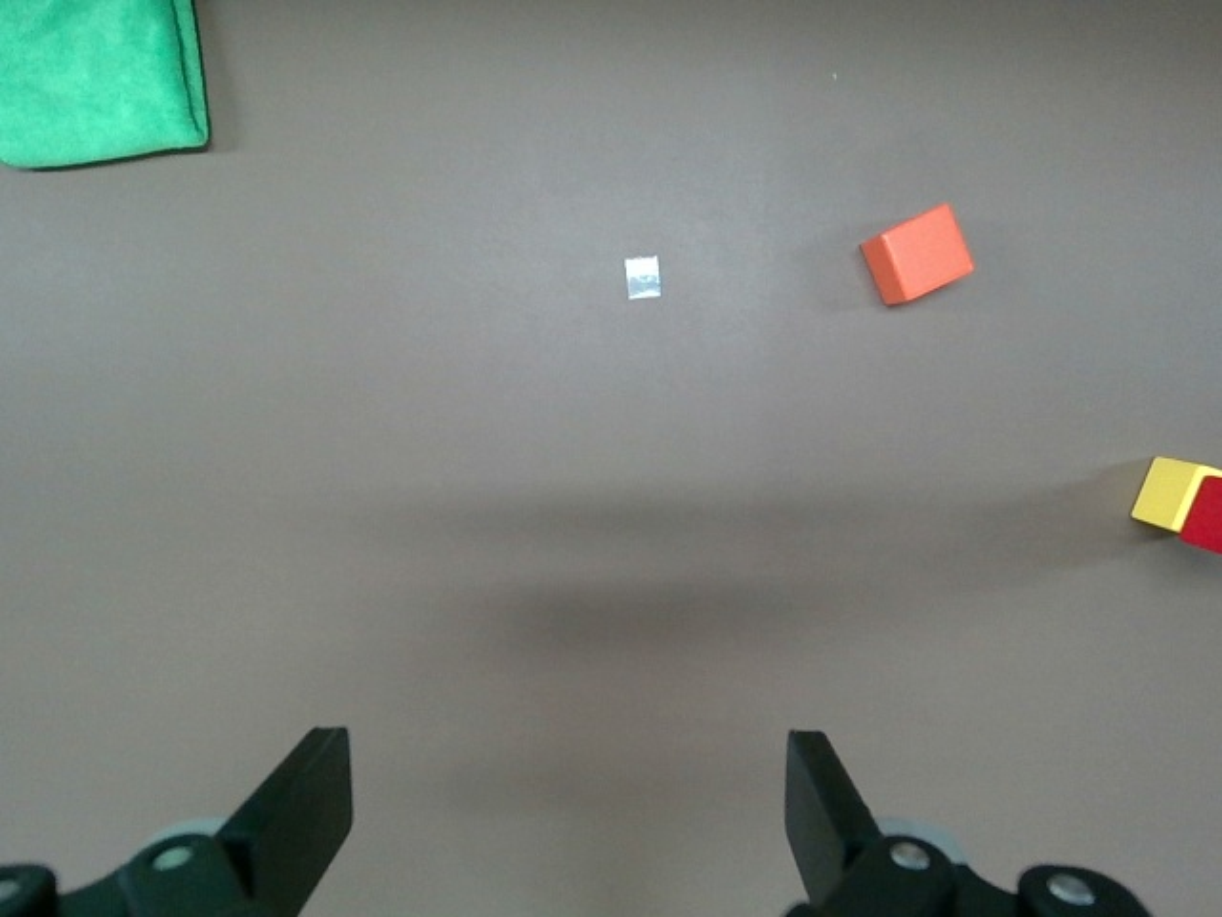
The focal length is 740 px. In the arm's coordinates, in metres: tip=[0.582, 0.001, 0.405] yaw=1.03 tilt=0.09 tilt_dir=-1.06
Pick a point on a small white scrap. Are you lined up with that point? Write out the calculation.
Small white scrap: pixel (642, 272)
Going straight down, the gripper lands at: (628, 457)
Offset right in the picture: about 0.013 m
Offset up in the picture: about 0.139 m
Picture right, in the arm's axes = (cos(yaw), sin(yaw)) = (cos(1.03), sin(1.03)) = (0.515, 0.857)
Picture up, in the arm's axes = (-sin(yaw), cos(yaw)) = (-0.857, 0.515)
Move = offset right * picture right + offset up * picture up = 0.013 * (0.515, 0.857) + 0.139 * (-0.857, 0.515) = (-0.112, 0.083) m
Target = tip + move = (0.582, 0.001) + (-0.112, 0.083) = (0.470, 0.084) m
Length of the move = sqrt((-0.112)^2 + 0.083^2) = 0.139 m
Lined up (within 0.02 m)? 0.139 >= 0.02, so no
